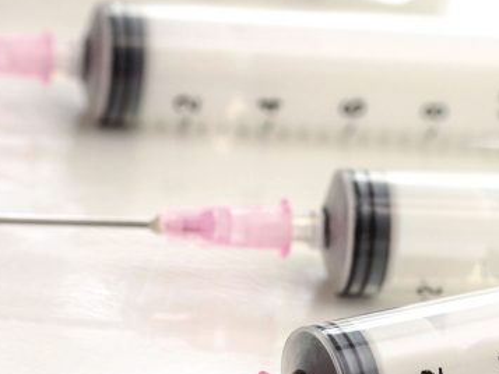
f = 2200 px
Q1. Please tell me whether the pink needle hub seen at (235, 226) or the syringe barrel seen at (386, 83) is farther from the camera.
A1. The syringe barrel.

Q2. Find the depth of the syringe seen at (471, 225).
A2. 288 mm.

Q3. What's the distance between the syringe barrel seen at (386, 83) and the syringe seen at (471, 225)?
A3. 56 mm.

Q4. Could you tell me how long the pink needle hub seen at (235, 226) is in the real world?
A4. 18 mm.

